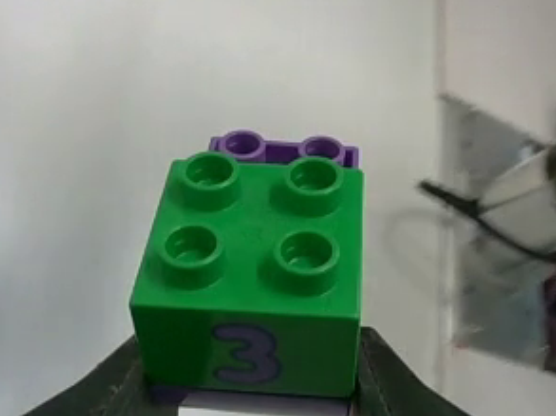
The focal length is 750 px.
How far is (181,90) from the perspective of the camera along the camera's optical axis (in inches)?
18.22

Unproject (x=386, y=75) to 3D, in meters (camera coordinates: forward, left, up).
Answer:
(0.563, -0.081, 0.099)

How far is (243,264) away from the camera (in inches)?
4.19

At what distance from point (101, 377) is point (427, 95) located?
0.500 meters

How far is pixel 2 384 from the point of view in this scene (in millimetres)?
343

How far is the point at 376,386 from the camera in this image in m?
0.107

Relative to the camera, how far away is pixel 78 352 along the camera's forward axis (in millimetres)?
366

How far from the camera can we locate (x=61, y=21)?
0.440 meters

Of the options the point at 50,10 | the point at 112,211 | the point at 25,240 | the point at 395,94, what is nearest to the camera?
the point at 25,240

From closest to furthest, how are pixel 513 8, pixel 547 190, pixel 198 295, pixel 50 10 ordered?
pixel 198 295
pixel 50 10
pixel 547 190
pixel 513 8

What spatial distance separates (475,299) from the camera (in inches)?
20.21

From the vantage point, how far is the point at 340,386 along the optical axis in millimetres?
112

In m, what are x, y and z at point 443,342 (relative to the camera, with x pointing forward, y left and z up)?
(0.485, -0.109, -0.089)

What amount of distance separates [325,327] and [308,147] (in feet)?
0.184

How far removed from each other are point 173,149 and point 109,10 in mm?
96

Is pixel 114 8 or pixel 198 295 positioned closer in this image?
pixel 198 295

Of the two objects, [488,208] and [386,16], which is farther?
[386,16]

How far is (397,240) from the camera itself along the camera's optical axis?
0.503 meters

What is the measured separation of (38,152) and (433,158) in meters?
0.288

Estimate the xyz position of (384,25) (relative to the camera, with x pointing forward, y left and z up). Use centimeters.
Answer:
(58.5, -8.3, 14.1)

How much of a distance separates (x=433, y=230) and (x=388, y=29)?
16.8 centimetres

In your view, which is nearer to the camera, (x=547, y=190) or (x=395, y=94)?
(x=547, y=190)

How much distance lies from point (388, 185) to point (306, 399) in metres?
0.413
